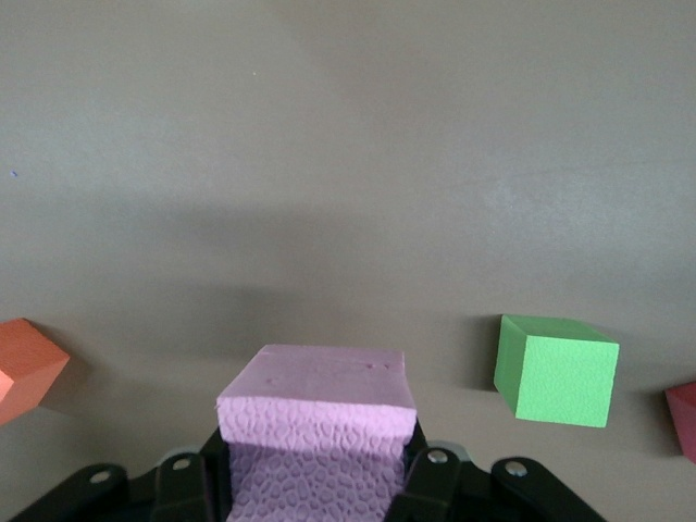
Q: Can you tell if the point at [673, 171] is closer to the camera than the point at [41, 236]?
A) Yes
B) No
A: A
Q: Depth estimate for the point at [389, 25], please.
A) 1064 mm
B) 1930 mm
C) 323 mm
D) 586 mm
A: C
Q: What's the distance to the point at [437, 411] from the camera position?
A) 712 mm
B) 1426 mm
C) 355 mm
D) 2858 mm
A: C
